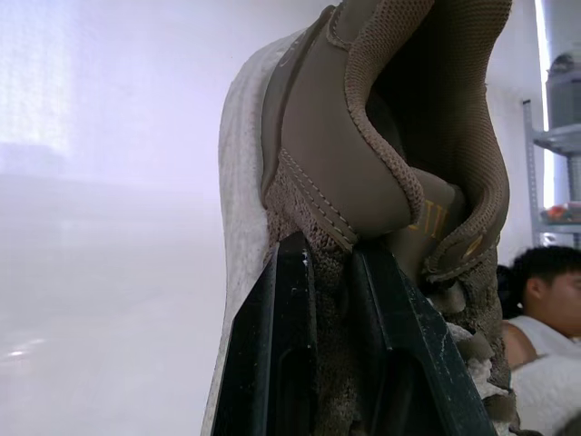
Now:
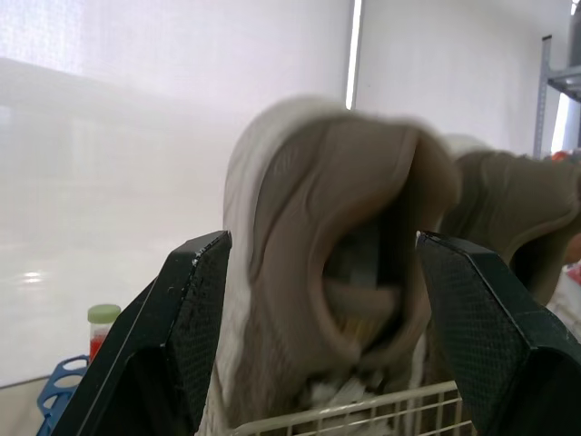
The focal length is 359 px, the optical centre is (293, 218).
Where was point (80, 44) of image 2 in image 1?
[76, 164]
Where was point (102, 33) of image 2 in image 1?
[98, 149]
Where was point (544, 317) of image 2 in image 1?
on the gripper
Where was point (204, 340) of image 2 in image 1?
on the gripper
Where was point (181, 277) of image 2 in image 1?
on the gripper
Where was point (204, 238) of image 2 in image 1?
on the gripper
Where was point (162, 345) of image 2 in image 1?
on the gripper
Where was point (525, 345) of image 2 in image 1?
on the gripper
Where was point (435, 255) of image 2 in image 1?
on the gripper
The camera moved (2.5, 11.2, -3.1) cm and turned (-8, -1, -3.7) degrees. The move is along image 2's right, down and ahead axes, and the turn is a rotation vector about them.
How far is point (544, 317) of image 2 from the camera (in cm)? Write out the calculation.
Match in image 1: it moves with the camera, so can't triangulate
Estimated depth ≈ 6.2 cm
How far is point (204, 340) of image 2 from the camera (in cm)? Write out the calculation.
Match in image 1: it moves with the camera, so can't triangulate
Estimated depth ≈ 7.5 cm
